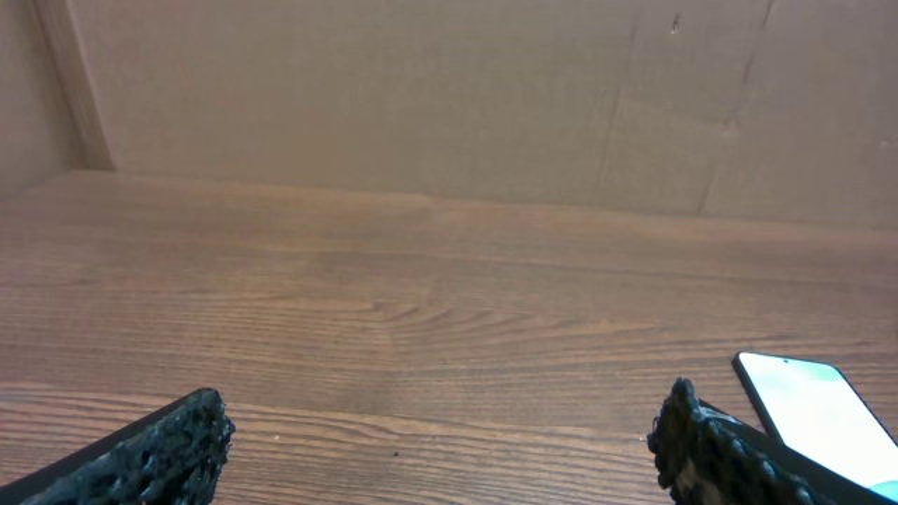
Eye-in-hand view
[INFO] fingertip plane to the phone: 0.16 meters.
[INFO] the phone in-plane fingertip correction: 0.25 meters right and 0.16 meters down.
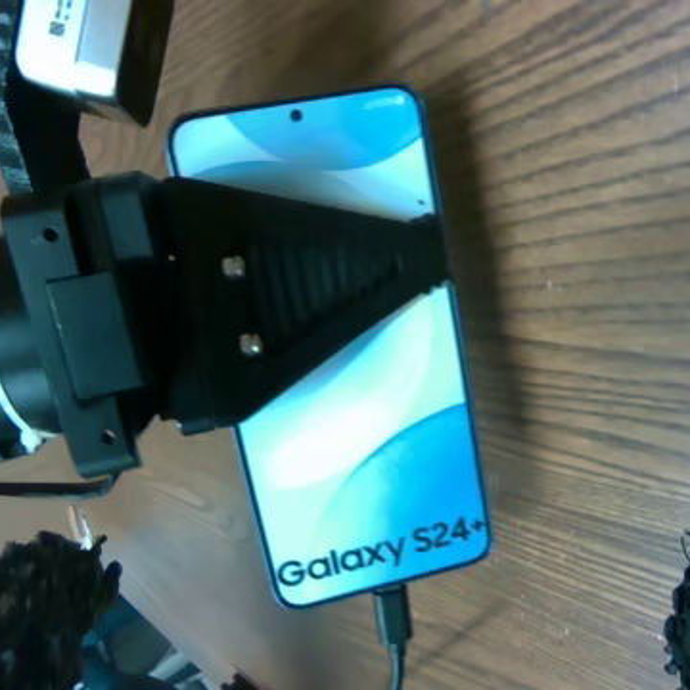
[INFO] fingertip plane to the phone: 0.09 meters.
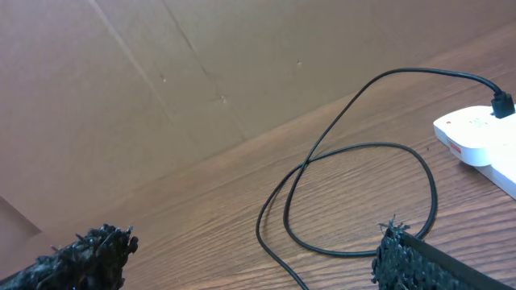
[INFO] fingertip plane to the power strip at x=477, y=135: 0.16 meters.
